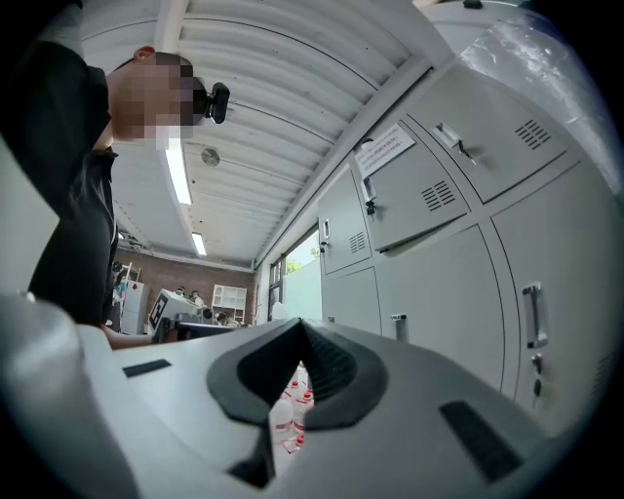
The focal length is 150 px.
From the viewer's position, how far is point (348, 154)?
4.521 feet

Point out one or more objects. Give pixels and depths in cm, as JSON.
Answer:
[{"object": "notice", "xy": [387, 148], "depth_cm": 41.7}]

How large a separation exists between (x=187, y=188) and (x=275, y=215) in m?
1.538

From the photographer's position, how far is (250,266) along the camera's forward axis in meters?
4.633

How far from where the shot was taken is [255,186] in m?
2.016

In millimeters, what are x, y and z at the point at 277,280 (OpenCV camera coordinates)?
(-774, 838, 3837)

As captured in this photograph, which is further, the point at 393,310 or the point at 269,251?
the point at 269,251

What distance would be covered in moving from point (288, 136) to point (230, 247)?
3.257m

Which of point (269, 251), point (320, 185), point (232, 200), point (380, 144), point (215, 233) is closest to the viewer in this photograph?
point (380, 144)

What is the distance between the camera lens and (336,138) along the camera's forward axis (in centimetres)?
140.9

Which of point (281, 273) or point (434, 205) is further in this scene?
point (281, 273)

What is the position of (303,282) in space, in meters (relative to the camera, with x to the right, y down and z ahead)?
(-0.047, 0.576, 2.497)

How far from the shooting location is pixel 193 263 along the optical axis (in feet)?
12.690

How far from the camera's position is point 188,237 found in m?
2.885

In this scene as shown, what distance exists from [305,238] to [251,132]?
1915mm

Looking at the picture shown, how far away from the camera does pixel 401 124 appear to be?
0.371 meters

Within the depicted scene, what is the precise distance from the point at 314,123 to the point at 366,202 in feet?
4.534

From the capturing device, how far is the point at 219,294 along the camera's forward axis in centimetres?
399.5
